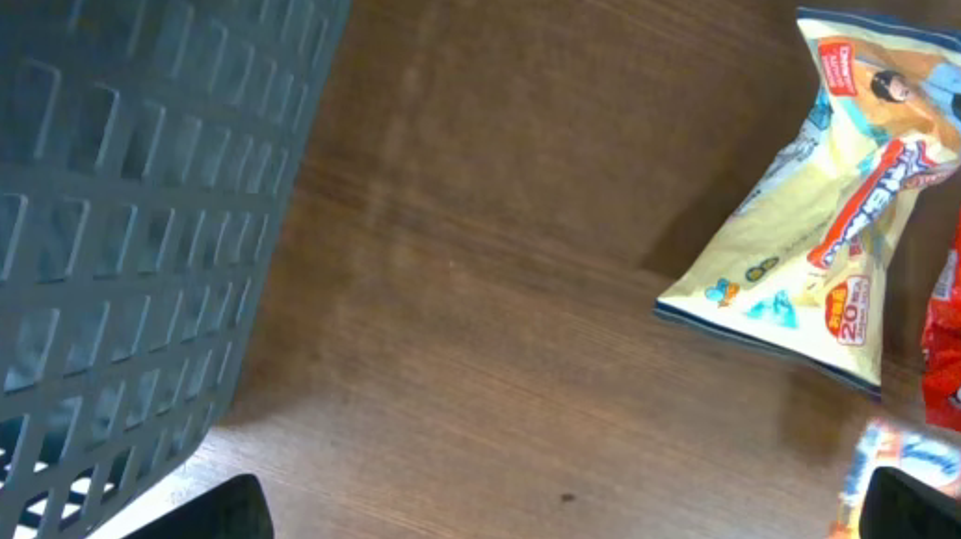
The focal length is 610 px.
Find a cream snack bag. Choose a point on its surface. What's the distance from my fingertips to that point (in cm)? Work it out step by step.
Where the fingertips would meet: pixel (564, 504), depth ≈ 9.5 cm
Cream snack bag: pixel (781, 287), depth ≈ 31.5 cm
Forward = object depth − fingertip depth = 31.5 − 9.5 = 22.0 cm
Right of the fingertips ≈ 11.1 cm
Down from the fingertips ≈ -3.6 cm
Straight-line distance = √(forward² + right² + down²) = √(22.0² + 11.1² + (-3.6)²) = 24.9 cm
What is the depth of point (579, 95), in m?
0.366
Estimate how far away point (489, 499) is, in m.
0.380
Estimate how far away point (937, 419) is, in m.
0.321
